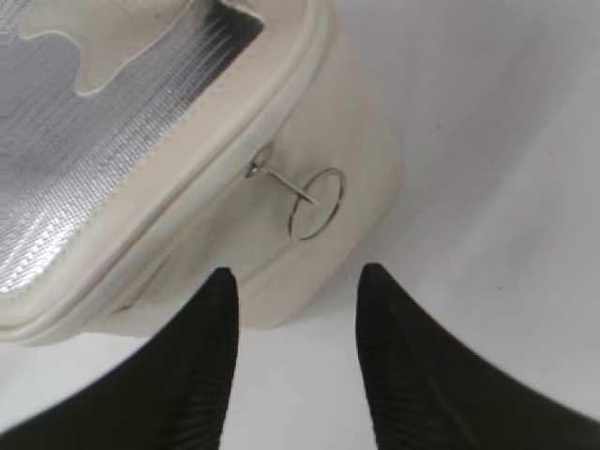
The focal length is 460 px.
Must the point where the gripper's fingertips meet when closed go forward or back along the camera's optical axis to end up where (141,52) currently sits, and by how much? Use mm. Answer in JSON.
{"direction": "forward", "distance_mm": 31}

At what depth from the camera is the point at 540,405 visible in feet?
0.208

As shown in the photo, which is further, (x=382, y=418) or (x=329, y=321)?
(x=329, y=321)

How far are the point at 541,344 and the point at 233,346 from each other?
15.8 cm

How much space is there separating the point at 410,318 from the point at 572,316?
0.153 meters

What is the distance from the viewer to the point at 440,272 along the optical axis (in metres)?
0.229

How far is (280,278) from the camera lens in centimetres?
20.4

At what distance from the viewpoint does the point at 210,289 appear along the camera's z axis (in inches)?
4.01

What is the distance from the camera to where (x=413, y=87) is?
24.8 cm

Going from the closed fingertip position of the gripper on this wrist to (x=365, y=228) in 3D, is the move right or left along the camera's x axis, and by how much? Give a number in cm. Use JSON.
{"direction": "right", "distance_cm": 3.4}

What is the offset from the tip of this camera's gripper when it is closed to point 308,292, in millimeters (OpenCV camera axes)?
(5, 19, 117)

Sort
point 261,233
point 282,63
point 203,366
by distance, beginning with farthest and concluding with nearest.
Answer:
1. point 261,233
2. point 282,63
3. point 203,366

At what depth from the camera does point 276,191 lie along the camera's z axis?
15.7cm

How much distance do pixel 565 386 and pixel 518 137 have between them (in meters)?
0.115

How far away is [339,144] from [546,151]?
0.361ft

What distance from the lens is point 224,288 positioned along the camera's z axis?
10.3 cm

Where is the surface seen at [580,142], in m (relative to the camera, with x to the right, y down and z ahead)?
(0.129, -0.031, 0.215)

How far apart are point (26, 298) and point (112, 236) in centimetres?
3.0

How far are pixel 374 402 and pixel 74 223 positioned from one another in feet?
0.322

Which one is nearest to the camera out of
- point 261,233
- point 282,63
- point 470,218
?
point 282,63

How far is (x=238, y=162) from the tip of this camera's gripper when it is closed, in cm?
4.2

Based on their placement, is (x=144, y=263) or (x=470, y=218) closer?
(x=144, y=263)

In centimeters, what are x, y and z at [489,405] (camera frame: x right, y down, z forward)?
(2.6, 2.7, 6.3)

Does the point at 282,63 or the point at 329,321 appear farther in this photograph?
the point at 329,321

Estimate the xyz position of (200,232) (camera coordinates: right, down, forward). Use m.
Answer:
(-0.032, 0.007, 0.143)

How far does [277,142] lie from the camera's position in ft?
0.466

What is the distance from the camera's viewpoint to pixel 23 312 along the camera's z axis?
127mm
